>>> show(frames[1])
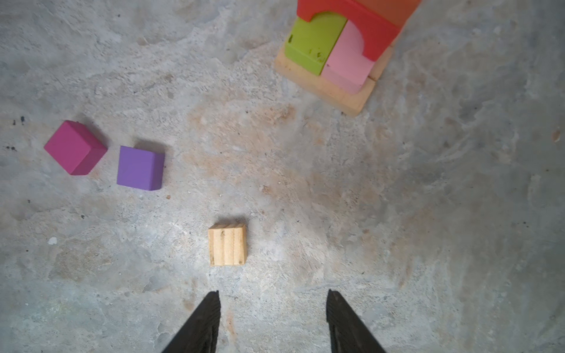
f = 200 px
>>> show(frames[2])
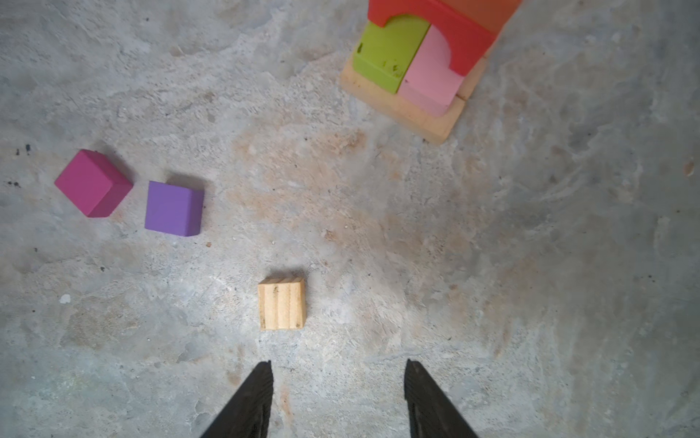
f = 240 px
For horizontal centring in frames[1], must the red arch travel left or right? left
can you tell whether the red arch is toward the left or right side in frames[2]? right
